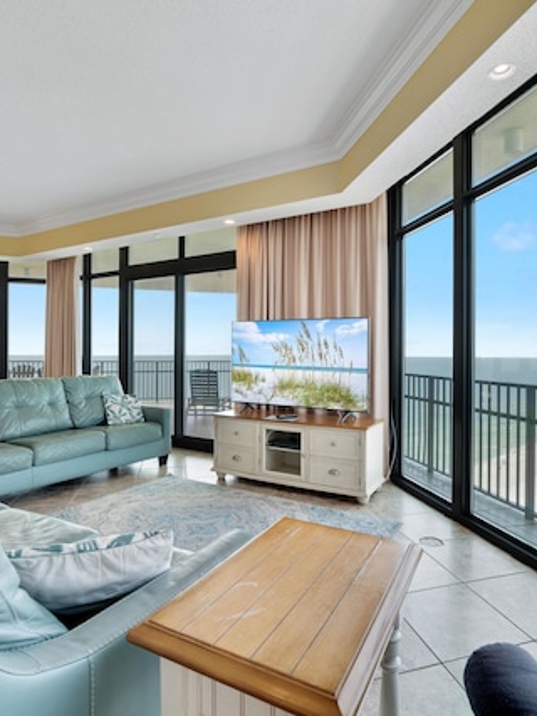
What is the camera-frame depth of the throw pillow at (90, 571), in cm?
107.0
